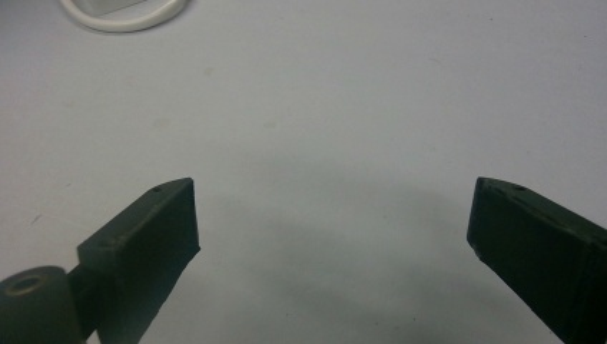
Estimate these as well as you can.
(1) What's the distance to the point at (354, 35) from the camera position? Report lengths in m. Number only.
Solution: 0.194
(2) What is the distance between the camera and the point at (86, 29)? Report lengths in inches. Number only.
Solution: 8.6
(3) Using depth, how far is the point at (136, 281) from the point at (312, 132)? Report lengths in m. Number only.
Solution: 0.108
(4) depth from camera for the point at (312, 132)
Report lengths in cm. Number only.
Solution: 15.5
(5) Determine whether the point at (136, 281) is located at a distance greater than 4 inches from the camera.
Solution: No
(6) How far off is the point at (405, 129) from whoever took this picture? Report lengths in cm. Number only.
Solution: 15.2
